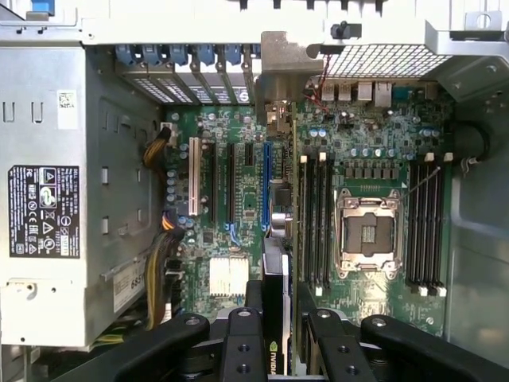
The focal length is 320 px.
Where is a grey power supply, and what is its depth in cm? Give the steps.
Pixel: (72, 200)
Opposite edges: (79, 48), (79, 345)
Span in the image = 345 - 48 = 297 px
Actual span ≈ 20.7 cm
Distance = focal length * actual span / span in the image = 320 * 20.7 / 297 = 22.3 cm
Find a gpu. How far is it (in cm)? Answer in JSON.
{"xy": [276, 271], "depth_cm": 13.7}
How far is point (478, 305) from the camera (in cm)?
30.4
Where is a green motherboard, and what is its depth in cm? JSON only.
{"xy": [350, 159], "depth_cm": 34.9}
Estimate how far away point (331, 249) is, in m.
0.36
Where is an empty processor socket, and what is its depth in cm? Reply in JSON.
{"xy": [371, 232], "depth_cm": 35.2}
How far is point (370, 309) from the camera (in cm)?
35.9
